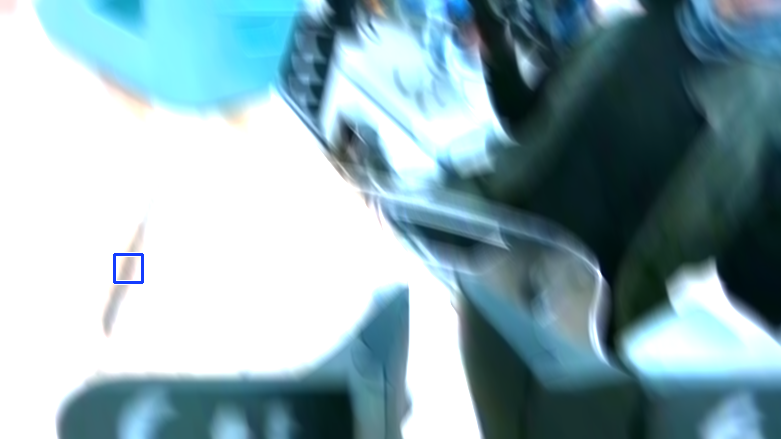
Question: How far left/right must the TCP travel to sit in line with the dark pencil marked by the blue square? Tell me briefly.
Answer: About 180 mm to the left, I think.

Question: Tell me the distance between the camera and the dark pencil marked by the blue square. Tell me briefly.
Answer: Depth: 249 mm.

